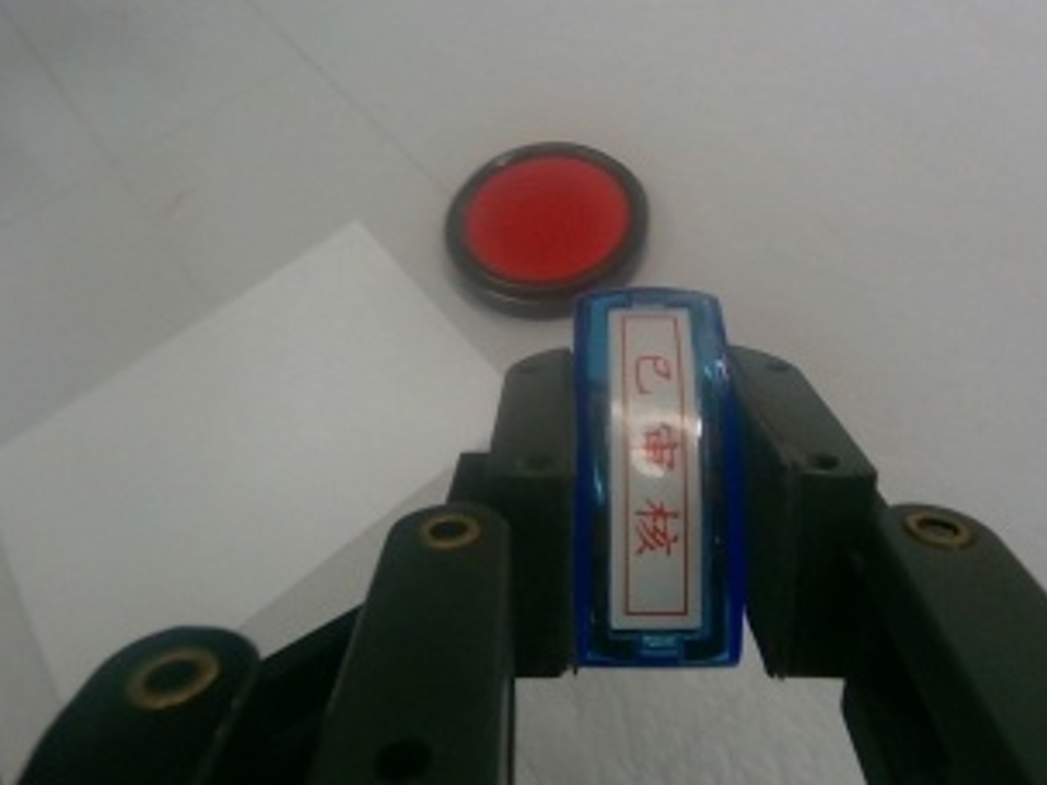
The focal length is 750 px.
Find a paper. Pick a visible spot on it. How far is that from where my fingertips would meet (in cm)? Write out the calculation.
Where the fingertips would meet: pixel (638, 412), depth ≈ 11.2 cm
Paper: pixel (212, 472), depth ≈ 23.1 cm
Forward = object depth - fingertip depth = 23.1 - 11.2 = 11.9 cm
Right of the fingertips ≈ -12.2 cm
Down from the fingertips ≈ 2.5 cm
Total distance = √(forward² + right² + down²) = √(11.9² + (-12.2)² + 2.5²) = 17.2 cm
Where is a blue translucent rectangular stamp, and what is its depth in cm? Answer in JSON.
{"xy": [658, 465], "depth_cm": 8.3}
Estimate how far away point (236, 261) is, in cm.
27.4
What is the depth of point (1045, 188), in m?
0.255
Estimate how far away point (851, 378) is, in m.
0.226
